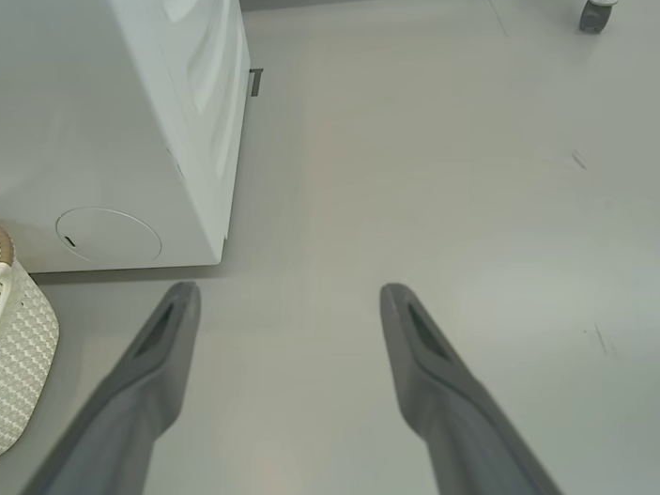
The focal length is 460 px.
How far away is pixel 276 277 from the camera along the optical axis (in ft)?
1.724

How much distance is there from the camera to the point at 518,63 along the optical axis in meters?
0.756

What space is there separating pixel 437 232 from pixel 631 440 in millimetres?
263

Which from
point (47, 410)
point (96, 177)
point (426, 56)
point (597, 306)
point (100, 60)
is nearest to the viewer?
point (100, 60)

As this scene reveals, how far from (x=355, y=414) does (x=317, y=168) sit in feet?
1.076

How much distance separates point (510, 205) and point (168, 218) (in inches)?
15.59

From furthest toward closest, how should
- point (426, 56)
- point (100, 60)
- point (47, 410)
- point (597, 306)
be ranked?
point (426, 56) > point (597, 306) > point (47, 410) > point (100, 60)

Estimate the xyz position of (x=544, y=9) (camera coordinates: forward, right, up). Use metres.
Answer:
(0.846, 0.363, 0.407)

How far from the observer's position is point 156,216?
420 millimetres

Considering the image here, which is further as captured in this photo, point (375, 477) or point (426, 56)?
point (426, 56)

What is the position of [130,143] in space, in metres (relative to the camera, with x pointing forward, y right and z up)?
(0.346, -0.155, 0.081)

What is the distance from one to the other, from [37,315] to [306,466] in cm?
28.6

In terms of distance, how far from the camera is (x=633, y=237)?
55.1 cm

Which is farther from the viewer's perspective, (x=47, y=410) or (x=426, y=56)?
(x=426, y=56)

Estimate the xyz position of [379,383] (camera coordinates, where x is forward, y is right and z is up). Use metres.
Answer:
(0.451, 0.045, -0.130)

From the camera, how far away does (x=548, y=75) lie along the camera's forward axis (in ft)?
2.408

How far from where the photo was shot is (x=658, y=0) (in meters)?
0.852

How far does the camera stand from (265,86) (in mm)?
746

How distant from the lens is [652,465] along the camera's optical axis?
0.409m

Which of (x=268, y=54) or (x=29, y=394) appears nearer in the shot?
(x=29, y=394)

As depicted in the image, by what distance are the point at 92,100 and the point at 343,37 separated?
0.605 meters

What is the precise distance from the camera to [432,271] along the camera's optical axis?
529mm

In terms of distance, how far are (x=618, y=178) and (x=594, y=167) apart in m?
0.029
